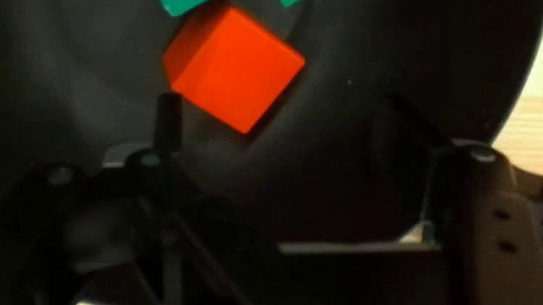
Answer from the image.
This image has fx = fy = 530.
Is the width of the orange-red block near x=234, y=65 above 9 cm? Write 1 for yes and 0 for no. 0
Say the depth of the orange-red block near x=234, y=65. Looks like 167 mm.
